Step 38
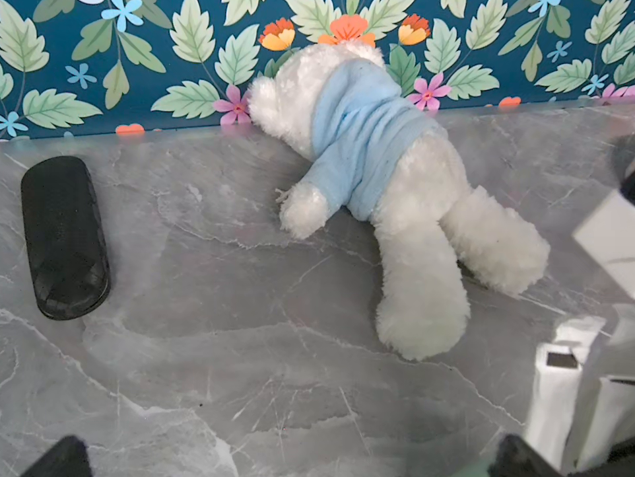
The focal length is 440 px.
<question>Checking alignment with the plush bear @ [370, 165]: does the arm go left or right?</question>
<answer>right</answer>
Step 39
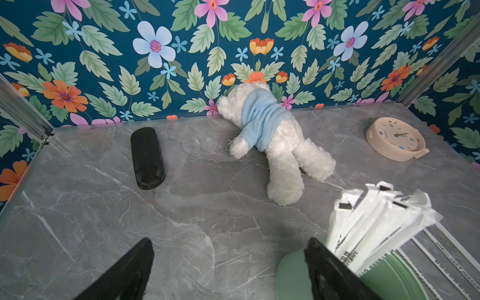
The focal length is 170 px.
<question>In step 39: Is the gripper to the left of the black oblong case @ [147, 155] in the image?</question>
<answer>no</answer>
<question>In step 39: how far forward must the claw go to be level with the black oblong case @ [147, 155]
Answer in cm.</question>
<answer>27.2</answer>
